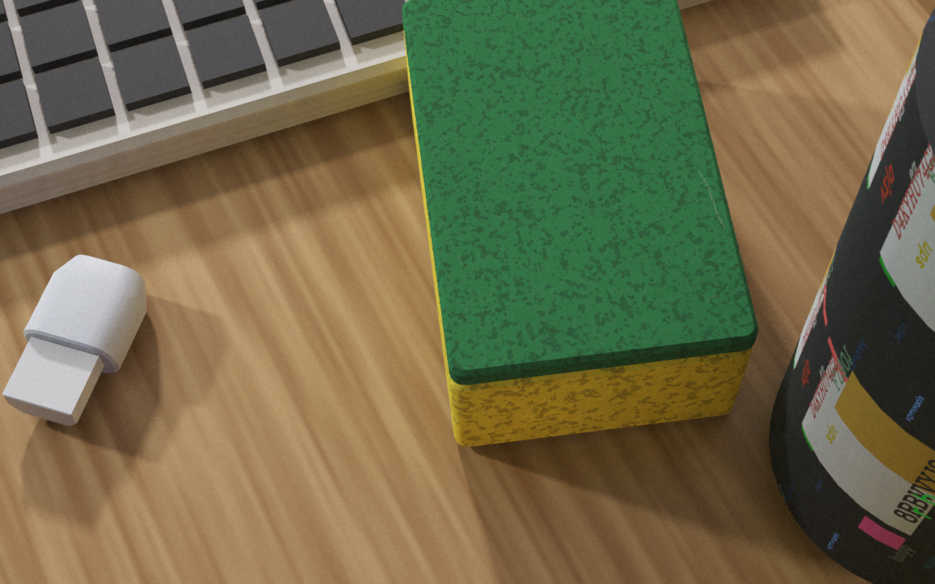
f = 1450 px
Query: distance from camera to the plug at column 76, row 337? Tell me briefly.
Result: The depth is 0.323 meters.
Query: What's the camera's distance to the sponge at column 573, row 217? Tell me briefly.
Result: I'd say 0.305 meters.
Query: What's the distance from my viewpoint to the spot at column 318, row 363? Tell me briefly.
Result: About 0.334 meters.
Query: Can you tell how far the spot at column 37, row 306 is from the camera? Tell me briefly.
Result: Its depth is about 0.329 meters.
